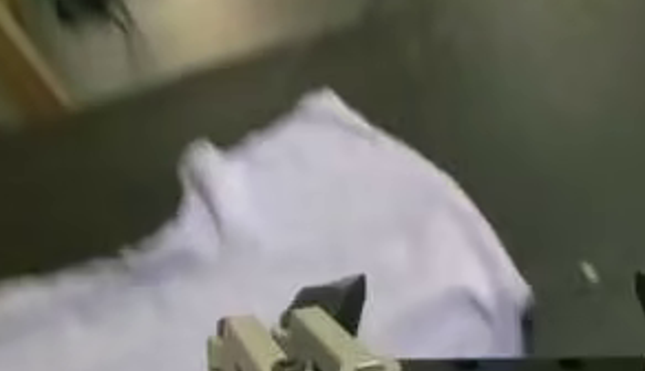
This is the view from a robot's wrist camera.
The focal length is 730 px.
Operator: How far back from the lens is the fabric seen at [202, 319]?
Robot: 52.2 cm
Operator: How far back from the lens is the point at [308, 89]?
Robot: 73.1 cm
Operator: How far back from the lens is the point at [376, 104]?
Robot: 65.4 cm
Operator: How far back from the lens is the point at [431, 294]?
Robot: 43.7 cm
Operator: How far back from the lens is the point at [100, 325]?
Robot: 57.0 cm
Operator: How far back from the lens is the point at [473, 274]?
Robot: 43.3 cm
